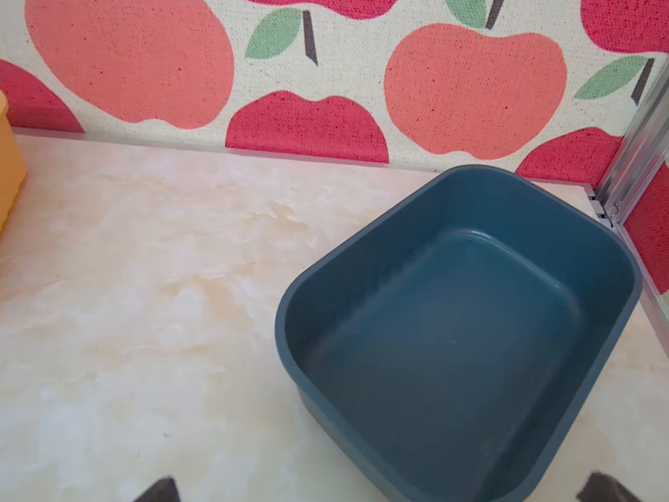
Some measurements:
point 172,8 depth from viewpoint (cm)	41.1
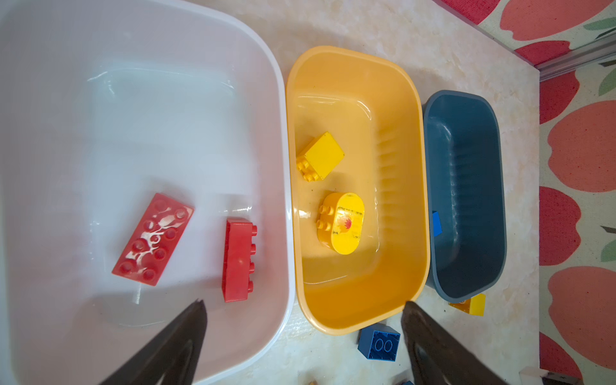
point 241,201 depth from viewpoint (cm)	22.0
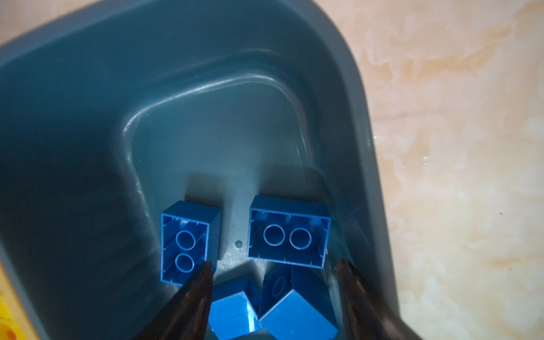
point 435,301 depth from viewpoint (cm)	14.2
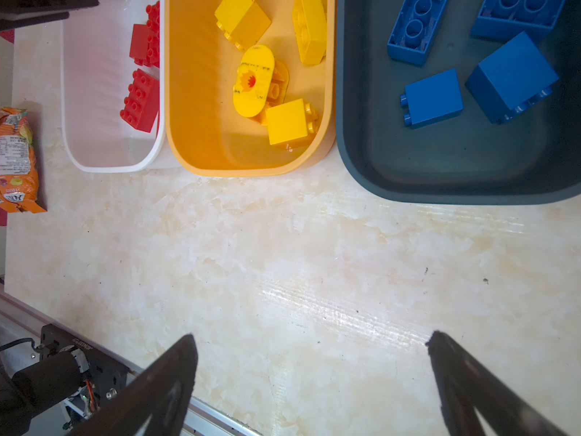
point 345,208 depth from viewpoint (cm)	23.9
